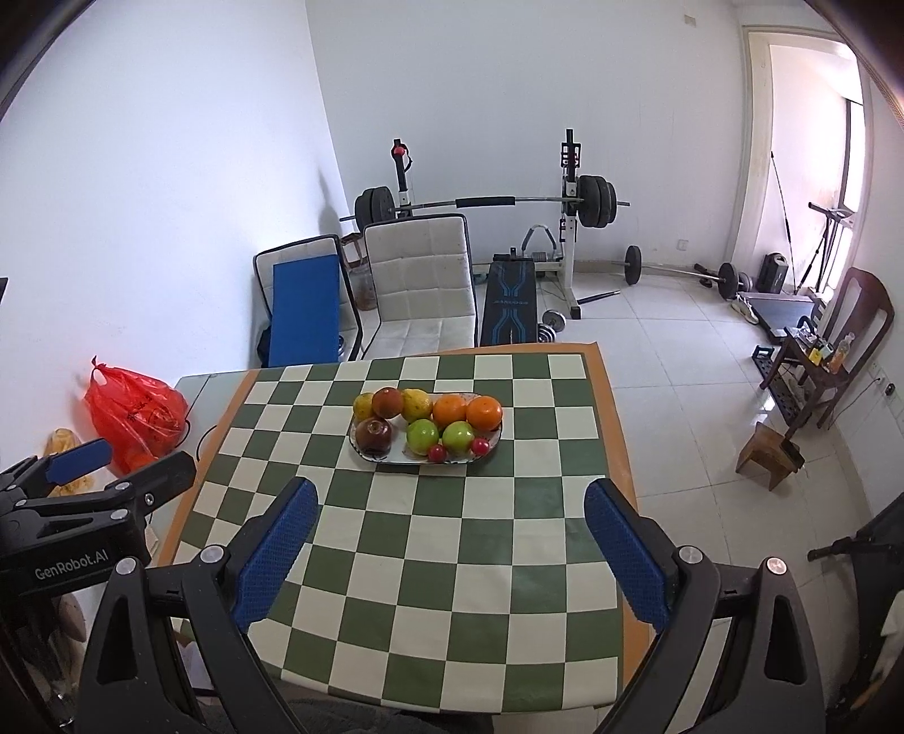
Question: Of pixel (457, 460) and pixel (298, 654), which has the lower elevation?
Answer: It's pixel (298, 654).

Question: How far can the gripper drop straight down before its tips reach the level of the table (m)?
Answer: The tips are 0.398 m up.

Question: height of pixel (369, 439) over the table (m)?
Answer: It's 0.055 m up.

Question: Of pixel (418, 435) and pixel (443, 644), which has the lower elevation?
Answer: It's pixel (443, 644).

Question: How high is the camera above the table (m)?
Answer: The camera is at 0.516 m.

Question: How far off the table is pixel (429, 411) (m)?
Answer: It's 0.044 m up.

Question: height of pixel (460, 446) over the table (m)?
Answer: It's 0.045 m up.

